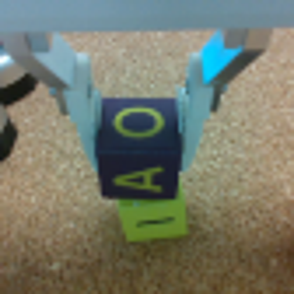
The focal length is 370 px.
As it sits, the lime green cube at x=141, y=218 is 1.3 inches tall.
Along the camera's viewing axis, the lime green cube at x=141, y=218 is 7.4 inches out.
